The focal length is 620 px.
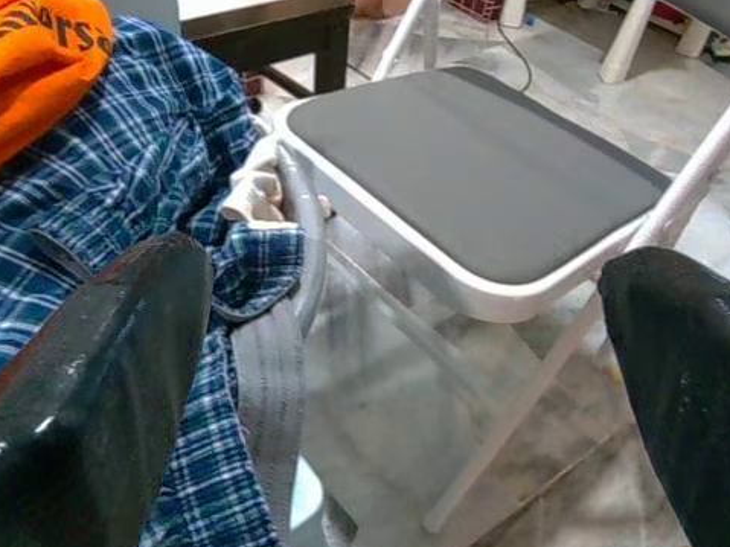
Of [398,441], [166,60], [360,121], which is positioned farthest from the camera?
[398,441]

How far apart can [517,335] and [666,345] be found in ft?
3.37

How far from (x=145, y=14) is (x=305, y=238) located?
0.959ft

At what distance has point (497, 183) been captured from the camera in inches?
27.02

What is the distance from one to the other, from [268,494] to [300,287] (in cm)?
10.3

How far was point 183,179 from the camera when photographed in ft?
1.06

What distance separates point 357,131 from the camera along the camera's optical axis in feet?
2.36

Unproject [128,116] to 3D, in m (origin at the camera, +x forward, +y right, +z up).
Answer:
(0.321, -0.125, 0.083)

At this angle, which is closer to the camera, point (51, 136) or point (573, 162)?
point (51, 136)

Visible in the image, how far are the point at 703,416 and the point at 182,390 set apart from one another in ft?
0.23

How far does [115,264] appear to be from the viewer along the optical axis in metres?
0.08

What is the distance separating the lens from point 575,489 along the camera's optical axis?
901 mm

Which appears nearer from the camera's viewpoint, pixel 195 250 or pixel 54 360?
pixel 54 360

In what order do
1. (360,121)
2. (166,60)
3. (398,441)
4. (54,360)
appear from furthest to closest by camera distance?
(398,441) > (360,121) > (166,60) > (54,360)

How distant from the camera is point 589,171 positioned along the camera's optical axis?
2.440ft

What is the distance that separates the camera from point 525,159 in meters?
0.74

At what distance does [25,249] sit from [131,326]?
21.8 cm

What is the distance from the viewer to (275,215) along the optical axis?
35.0cm

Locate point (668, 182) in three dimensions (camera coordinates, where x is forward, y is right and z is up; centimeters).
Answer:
(76.7, 37.9, 11.5)

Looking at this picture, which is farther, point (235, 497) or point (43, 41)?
point (43, 41)

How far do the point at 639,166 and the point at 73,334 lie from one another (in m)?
0.82

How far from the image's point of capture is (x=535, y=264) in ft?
1.94

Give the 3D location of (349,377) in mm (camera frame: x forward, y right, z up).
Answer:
(997, -25, -166)
